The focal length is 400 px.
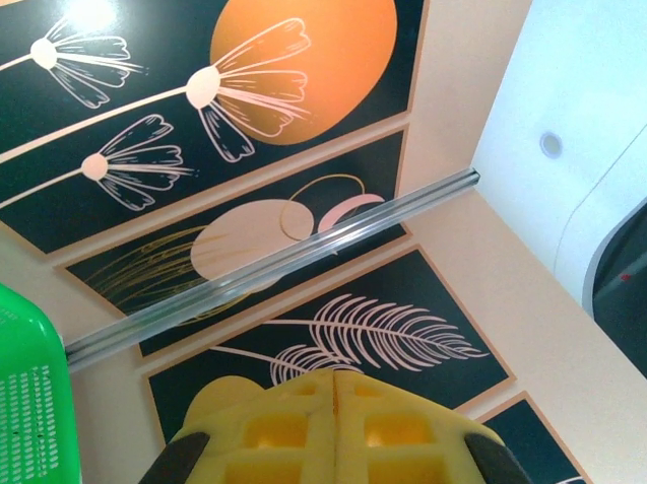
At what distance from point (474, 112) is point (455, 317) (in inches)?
15.95

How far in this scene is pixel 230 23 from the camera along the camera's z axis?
0.441 m

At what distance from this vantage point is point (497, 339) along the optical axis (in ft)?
2.521

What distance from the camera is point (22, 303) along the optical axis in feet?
1.625

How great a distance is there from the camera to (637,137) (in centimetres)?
65.7

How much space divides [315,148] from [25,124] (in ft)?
1.272

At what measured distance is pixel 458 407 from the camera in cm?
71.4

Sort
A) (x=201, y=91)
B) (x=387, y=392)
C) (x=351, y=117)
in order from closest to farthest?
(x=387, y=392) → (x=201, y=91) → (x=351, y=117)

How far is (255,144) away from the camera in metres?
0.596

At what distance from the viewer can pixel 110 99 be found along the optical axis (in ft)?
1.462

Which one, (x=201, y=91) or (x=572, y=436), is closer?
(x=201, y=91)

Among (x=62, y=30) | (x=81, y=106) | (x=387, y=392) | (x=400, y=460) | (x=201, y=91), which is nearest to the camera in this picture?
(x=400, y=460)

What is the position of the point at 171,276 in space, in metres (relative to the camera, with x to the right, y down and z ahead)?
(-0.288, 0.065, 0.756)

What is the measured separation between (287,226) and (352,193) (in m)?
0.148

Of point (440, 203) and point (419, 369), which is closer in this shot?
point (419, 369)

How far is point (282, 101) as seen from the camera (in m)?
0.557

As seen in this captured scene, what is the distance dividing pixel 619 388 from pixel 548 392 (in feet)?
0.397

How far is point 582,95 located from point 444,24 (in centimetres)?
30.2

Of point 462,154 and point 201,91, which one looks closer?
point 201,91

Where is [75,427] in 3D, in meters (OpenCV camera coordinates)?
(-0.307, 0.230, 0.490)

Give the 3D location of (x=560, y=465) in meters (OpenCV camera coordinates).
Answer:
(0.392, 0.370, 0.657)

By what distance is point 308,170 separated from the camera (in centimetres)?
69.9

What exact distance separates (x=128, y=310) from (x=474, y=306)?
0.687 metres
